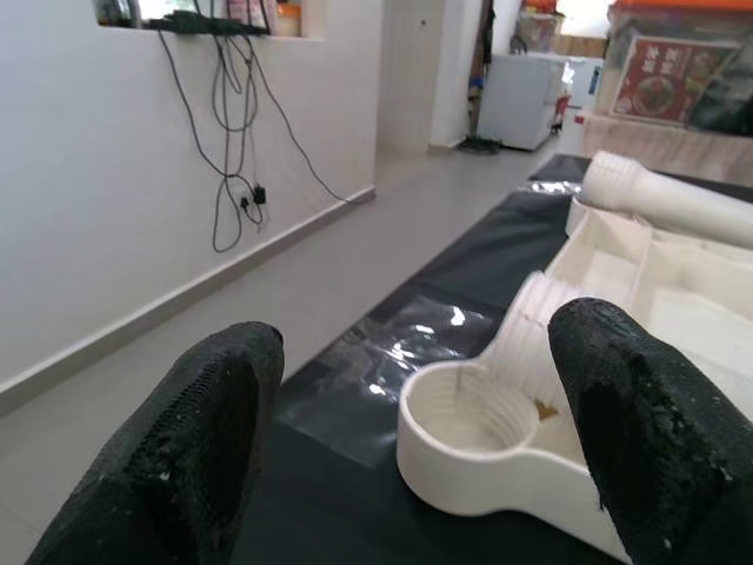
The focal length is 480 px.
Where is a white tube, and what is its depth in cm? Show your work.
Pixel: (618, 185)
Endpoints: (663, 228), (678, 181)
Size in pixels = sqrt((678 - 663)^2 + (228 - 181)^2) = 49 px
Real size ≈ 3.6 cm
Distance from the camera = focal length * real size / size in pixels = 480 * 3.6 / 49 = 35.3 cm
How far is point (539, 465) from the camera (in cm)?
17.0
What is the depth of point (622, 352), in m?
0.075
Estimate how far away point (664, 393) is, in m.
0.066
